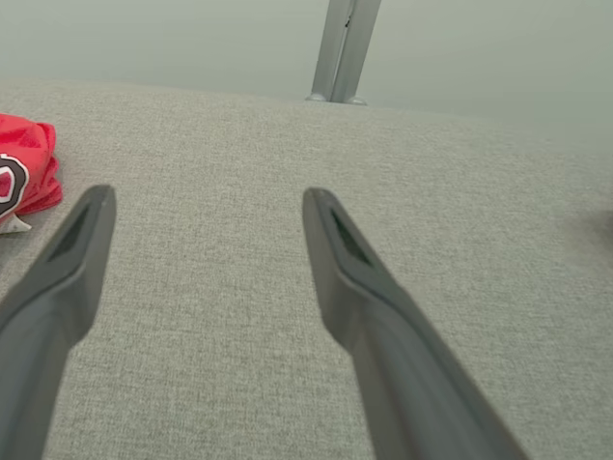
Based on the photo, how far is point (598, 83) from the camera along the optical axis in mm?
836

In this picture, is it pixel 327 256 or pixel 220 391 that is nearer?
pixel 327 256

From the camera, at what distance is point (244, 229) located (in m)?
0.273

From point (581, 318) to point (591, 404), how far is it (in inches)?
2.01

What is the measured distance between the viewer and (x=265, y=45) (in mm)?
709

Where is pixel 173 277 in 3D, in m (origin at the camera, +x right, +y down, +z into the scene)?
(-0.067, 0.025, 0.236)

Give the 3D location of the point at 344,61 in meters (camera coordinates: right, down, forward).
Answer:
(0.059, -0.265, 0.750)

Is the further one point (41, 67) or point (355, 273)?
point (41, 67)

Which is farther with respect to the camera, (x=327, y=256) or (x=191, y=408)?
(x=191, y=408)

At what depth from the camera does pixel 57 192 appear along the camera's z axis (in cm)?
25.7

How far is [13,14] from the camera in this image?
0.603 m

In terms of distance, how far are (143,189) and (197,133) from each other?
0.281 feet

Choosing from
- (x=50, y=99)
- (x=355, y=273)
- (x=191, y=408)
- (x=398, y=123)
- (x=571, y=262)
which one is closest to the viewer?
(x=355, y=273)

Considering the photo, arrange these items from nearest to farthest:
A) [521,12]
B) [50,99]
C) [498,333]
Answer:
[498,333], [50,99], [521,12]

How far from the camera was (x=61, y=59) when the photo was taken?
66.1 cm

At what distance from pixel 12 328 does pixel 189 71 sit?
2.346 feet

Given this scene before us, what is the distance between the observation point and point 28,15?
1.999 ft

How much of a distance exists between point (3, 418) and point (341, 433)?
162mm

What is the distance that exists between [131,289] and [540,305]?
0.208m

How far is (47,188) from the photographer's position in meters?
0.247

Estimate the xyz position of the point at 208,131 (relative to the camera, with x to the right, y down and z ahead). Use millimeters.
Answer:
(-75, -76, 356)

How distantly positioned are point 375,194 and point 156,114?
18.5 centimetres

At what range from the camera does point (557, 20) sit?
2.483 feet
